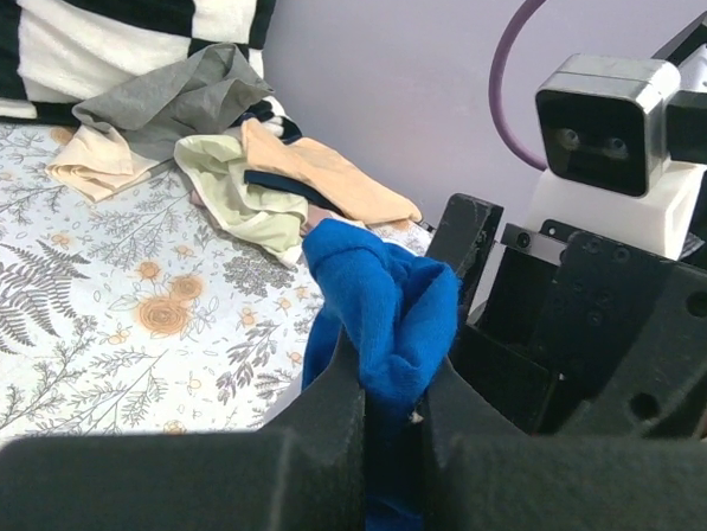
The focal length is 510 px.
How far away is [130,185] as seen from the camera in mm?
584

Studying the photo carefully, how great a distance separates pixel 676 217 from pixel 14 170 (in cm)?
58.8

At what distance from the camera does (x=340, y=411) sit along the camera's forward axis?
0.284ft

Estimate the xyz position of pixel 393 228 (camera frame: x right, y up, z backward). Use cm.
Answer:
(5.9, 5.3, -72.6)

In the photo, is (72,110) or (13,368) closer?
(13,368)

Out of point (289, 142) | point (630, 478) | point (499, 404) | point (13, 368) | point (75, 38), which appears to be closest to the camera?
point (630, 478)

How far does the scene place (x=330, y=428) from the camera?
7.9 centimetres

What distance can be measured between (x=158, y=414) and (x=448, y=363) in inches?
14.50

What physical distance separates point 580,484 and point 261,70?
2.722 feet

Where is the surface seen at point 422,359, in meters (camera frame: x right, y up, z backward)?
(0.014, -0.019, -0.101)

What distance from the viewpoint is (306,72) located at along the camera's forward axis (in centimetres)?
79.4

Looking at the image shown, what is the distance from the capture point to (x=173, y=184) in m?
0.614

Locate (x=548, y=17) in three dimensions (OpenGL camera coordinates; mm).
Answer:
(247, 314, -622)

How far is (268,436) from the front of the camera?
35 mm

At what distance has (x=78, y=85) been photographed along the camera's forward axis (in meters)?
0.594

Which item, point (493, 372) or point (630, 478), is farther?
point (493, 372)

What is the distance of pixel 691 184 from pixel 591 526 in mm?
169

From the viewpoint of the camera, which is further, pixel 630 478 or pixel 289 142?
pixel 289 142

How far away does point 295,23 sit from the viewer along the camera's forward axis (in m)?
0.763

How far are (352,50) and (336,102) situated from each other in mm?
82

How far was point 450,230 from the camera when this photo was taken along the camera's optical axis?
194 millimetres

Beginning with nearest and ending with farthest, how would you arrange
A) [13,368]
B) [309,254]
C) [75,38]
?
[309,254]
[13,368]
[75,38]

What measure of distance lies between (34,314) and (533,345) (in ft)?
1.367
